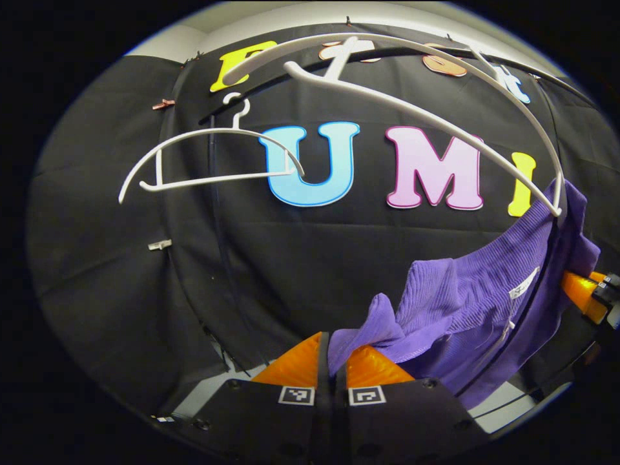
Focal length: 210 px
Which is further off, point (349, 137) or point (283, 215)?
Point (283, 215).

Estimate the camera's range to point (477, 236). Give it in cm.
52.1 centimetres.

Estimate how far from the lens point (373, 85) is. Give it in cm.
48.2 centimetres.

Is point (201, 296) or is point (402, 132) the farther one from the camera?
Point (201, 296).

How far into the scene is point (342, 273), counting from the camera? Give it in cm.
68.4 centimetres.

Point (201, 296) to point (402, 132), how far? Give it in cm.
114.2 centimetres.

